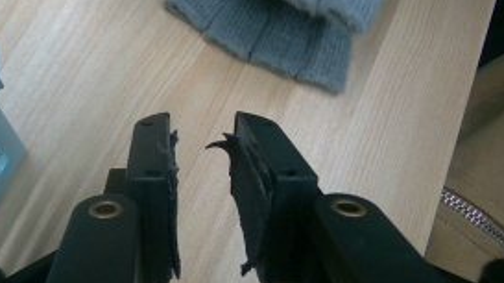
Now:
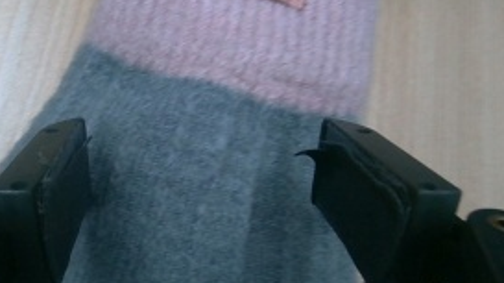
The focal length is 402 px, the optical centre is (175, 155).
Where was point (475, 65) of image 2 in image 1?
out of view
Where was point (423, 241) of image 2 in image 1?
on the gripper
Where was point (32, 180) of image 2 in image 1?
on the gripper
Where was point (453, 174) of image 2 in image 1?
out of view
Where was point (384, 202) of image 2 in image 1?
on the gripper
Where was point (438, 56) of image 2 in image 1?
out of view
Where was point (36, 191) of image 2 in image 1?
on the gripper
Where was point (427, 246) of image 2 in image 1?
on the gripper
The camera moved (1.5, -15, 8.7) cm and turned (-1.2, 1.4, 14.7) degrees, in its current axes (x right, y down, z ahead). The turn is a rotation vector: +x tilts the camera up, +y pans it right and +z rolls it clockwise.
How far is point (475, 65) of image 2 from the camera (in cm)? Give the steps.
Same point in image 1: out of view, so can't triangulate
Estimated depth ~ 15.1 cm
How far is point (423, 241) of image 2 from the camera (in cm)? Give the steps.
Same point in image 1: it moves with the camera, so can't triangulate
Estimated depth ~ 7.1 cm
